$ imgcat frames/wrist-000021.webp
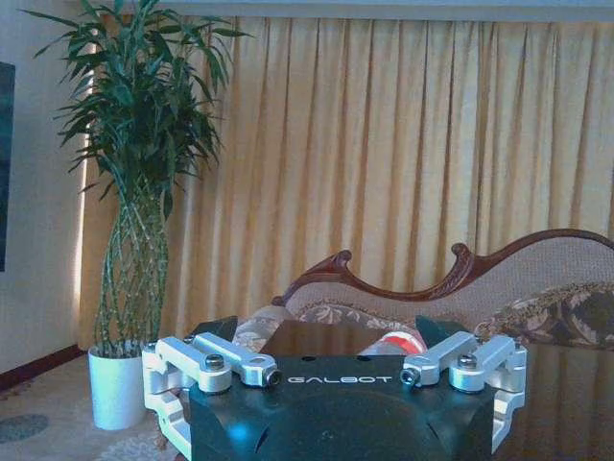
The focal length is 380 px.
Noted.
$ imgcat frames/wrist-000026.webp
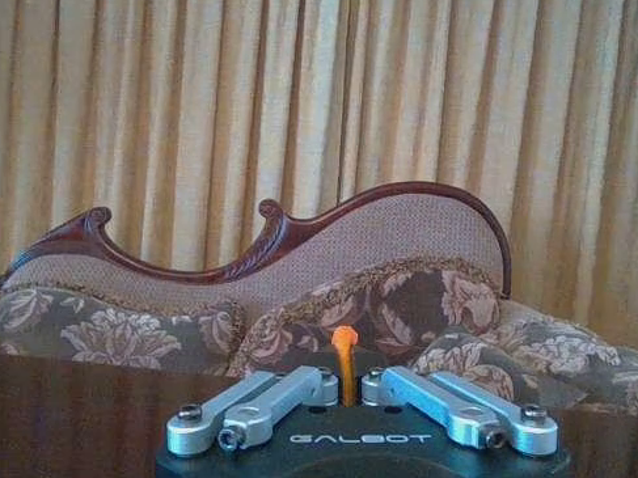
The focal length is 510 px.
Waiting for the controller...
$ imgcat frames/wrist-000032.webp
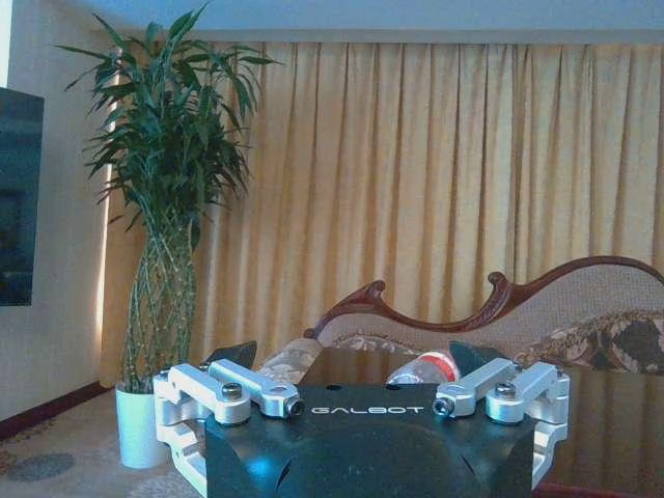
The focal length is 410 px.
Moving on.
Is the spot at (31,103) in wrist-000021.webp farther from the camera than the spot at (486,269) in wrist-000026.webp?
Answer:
yep
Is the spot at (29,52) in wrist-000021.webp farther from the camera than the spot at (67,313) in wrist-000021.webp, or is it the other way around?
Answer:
the spot at (67,313) in wrist-000021.webp
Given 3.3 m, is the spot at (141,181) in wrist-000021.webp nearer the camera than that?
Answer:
yep
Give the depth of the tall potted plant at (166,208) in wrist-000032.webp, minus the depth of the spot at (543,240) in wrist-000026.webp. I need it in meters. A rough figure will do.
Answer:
-0.3 m
